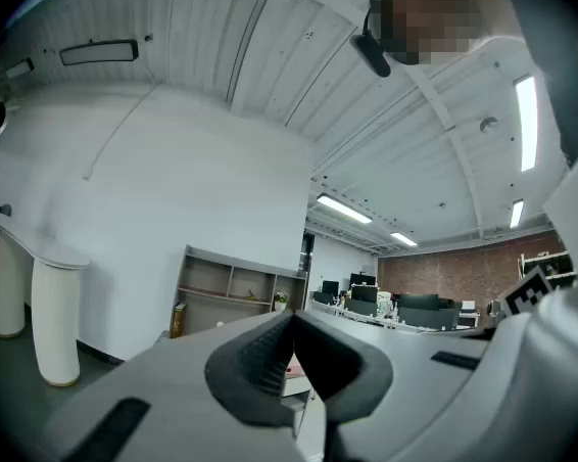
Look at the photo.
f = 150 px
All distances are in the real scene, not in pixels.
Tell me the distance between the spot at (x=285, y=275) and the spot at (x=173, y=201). 98.6cm.
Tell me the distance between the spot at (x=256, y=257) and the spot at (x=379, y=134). 188.4cm.
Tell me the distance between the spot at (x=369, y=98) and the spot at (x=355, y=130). 40.9cm.
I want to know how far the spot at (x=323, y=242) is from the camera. 474.4cm.
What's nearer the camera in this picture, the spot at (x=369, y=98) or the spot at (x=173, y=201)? The spot at (x=173, y=201).
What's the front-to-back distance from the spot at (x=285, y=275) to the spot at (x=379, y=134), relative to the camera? 36.0cm.
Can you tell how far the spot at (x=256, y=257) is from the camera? 115.2cm.
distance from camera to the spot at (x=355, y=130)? 152.3cm.
